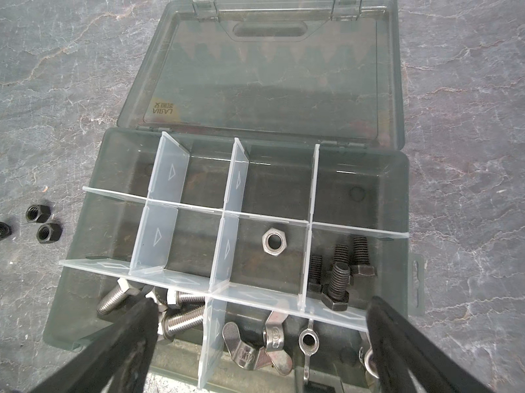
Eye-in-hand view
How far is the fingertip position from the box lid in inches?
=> About 10 inches straight-line.
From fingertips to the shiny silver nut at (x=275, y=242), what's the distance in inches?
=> I'd put it at 5 inches.
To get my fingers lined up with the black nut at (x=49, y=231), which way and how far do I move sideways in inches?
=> For the black nut at (x=49, y=231): 10 inches left.
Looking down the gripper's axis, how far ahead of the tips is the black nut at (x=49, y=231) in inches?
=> Roughly 6 inches ahead of the tips.
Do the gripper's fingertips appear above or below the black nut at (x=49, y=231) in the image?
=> In the image, the gripper's fingertips are below the black nut at (x=49, y=231).
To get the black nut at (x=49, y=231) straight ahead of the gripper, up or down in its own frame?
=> Move down.
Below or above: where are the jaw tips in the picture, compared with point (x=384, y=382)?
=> In the picture, the jaw tips are above point (x=384, y=382).
